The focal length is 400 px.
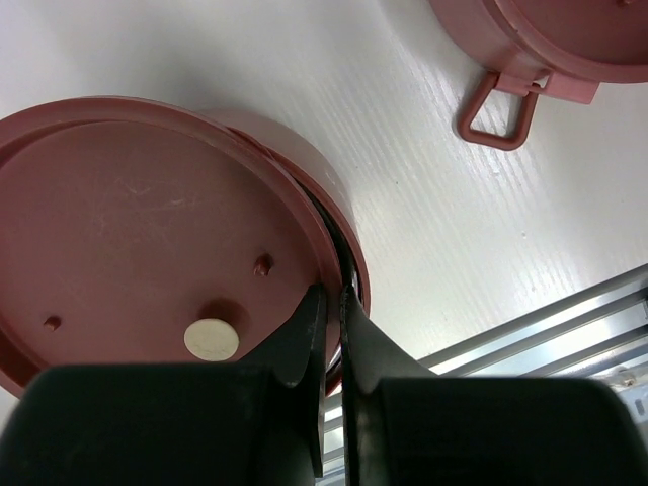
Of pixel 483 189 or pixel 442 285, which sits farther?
pixel 442 285

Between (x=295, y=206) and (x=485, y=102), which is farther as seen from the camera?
(x=485, y=102)

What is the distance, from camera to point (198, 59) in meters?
0.209

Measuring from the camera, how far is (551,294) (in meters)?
0.265

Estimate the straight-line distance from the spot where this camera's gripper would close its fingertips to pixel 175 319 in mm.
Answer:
64

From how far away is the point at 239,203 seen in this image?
0.136 metres

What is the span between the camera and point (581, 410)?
0.102 feet

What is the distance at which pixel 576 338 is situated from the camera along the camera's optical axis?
0.912 ft

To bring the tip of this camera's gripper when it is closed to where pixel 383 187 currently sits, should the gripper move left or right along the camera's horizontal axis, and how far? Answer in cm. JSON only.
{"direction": "right", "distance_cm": 3.1}

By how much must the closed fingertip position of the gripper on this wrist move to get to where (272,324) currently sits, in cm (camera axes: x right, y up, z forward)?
(-2.3, -1.3, 0.7)

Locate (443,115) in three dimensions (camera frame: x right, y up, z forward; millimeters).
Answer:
(64, 71, 220)

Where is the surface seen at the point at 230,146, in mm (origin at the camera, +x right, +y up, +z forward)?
(-31, 30, 123)

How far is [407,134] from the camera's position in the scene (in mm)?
224

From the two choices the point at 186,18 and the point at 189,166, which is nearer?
the point at 189,166

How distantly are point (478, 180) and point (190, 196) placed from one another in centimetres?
16.9

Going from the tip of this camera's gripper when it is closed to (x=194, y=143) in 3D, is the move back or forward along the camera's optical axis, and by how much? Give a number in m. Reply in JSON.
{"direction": "back", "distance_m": 0.021}

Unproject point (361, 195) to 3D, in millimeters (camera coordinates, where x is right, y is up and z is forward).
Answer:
(20, 29, 238)

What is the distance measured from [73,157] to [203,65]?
4.10 inches

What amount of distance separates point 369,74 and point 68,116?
0.146 m

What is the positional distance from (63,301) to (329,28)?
17.7cm

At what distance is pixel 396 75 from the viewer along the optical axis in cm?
21.2

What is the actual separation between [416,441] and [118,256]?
14.5 centimetres

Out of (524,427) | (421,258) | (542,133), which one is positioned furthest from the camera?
(421,258)

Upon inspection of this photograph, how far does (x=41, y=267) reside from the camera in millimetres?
150

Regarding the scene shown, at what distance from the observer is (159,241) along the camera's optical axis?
0.144m

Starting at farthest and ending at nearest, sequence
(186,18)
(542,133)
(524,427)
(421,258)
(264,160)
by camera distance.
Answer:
(421,258), (542,133), (186,18), (264,160), (524,427)

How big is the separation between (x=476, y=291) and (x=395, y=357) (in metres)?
0.201
